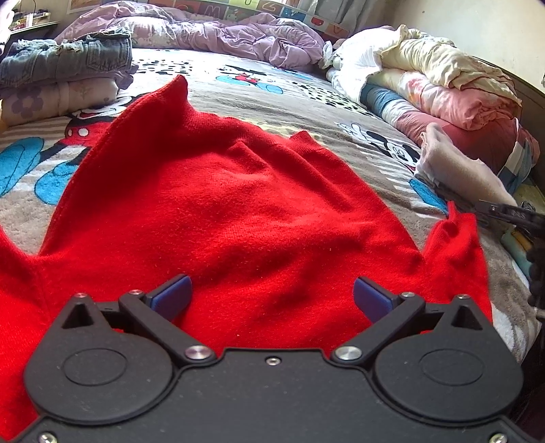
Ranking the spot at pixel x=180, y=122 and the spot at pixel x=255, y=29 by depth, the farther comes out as the spot at pixel x=255, y=29.
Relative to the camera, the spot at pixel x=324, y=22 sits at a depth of 131 cm.
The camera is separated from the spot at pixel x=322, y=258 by 18 cm.
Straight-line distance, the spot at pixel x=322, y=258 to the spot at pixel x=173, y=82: 21 cm.
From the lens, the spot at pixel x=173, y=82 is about 21 cm away.
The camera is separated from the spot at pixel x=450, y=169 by 37 cm.
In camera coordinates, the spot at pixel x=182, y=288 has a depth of 12 cm.
